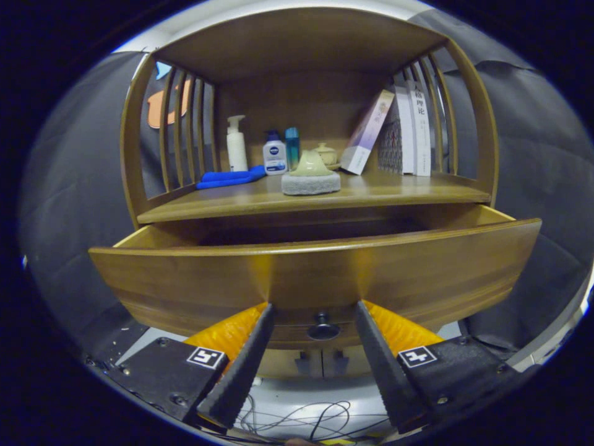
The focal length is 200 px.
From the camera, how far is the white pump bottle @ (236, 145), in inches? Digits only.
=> 17.5
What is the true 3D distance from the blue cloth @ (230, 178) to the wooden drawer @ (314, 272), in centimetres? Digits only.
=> 36.0
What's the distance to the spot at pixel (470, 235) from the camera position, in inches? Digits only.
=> 4.3
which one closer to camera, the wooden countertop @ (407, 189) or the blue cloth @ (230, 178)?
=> wooden countertop
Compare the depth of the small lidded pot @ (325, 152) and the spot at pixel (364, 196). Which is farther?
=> small lidded pot @ (325, 152)
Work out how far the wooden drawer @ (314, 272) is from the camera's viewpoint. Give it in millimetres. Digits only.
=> 126
